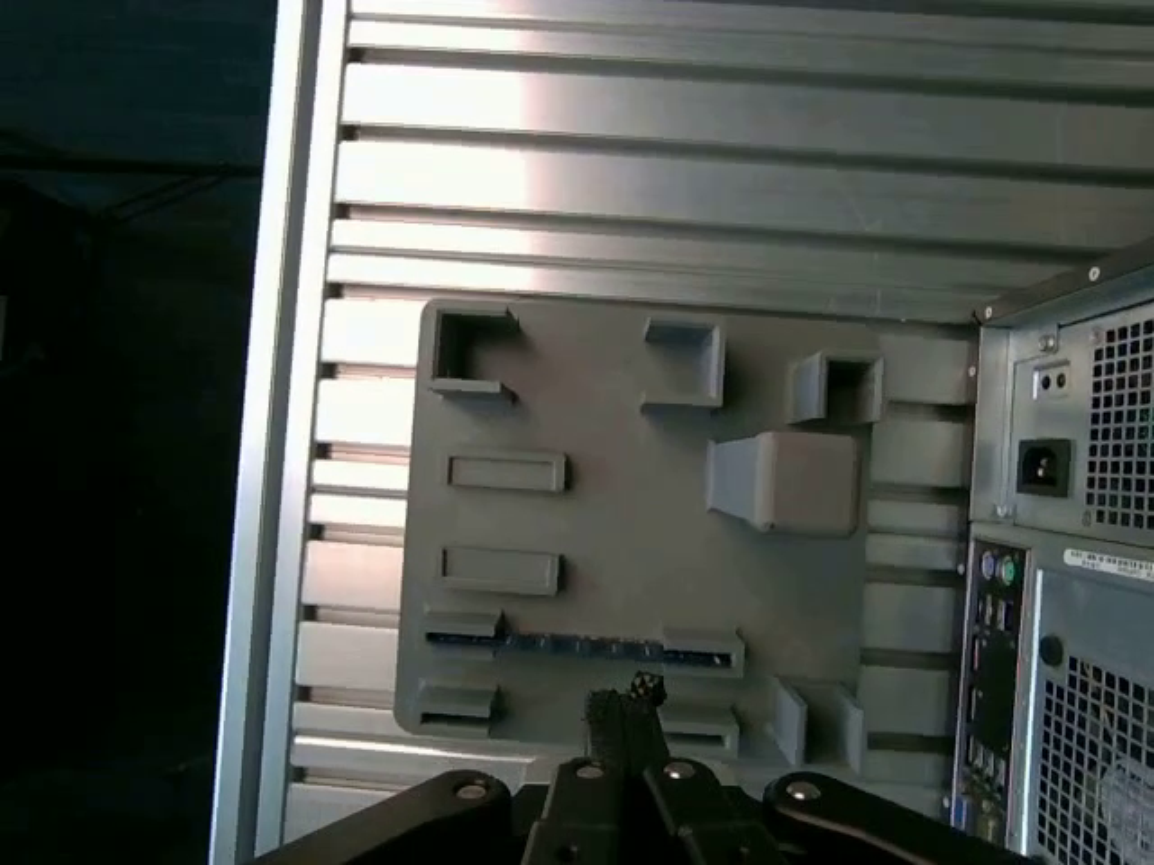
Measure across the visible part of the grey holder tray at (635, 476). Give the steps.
Actual span ≈ 21.5 cm
Edges: (408, 514), (861, 547)
Span in the image = √((861 − 408)² + (547 − 514)²) = 454 px
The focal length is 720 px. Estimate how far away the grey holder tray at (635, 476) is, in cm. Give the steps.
Depth = focal length × actual span ÷ span in the image = 720 × 21.5 ÷ 454 = 34.1 cm
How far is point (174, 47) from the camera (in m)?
1.202
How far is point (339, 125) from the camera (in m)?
0.358
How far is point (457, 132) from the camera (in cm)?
35.4
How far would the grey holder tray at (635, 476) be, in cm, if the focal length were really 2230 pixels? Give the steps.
Depth = focal length × actual span ÷ span in the image = 2230 × 21.5 ÷ 454 = 105.6 cm
